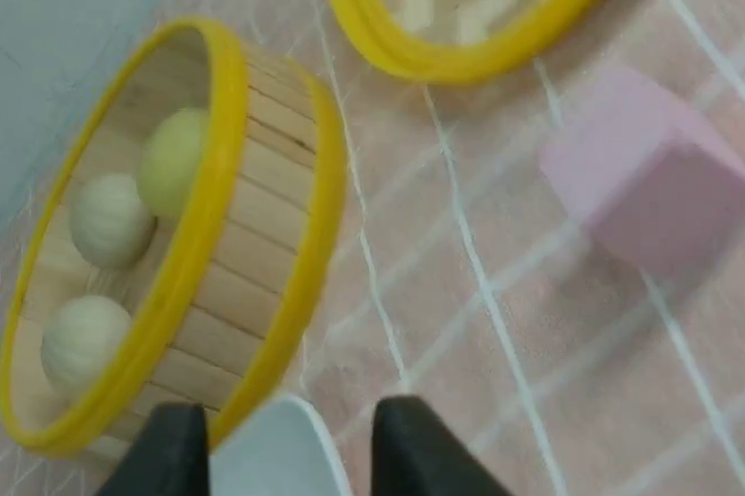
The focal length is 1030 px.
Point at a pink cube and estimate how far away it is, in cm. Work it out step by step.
Location: (654, 184)
Edge pixels: (570, 119), (724, 235)
Span in pixels = sqrt((724 - 570)**2 + (235 - 119)**2) = 193 px
Physical span ~ 4.9 cm
Depth = focal length * physical span / span in pixels = 1030 * 4.9 / 193 = 26.2 cm
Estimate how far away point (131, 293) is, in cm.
54.0
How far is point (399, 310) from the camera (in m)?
0.377
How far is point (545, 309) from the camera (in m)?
0.313
